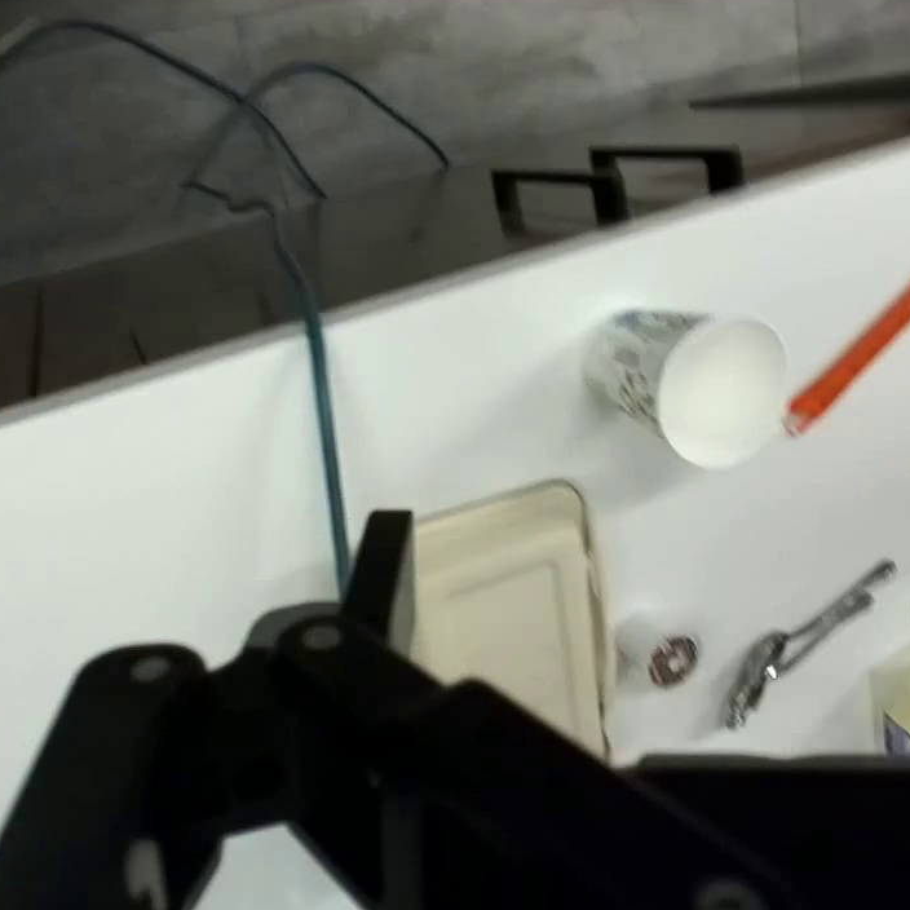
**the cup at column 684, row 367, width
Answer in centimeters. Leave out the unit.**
7.8

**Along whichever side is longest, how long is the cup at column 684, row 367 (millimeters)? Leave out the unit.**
117

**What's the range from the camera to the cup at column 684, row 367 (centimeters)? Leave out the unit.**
50.4

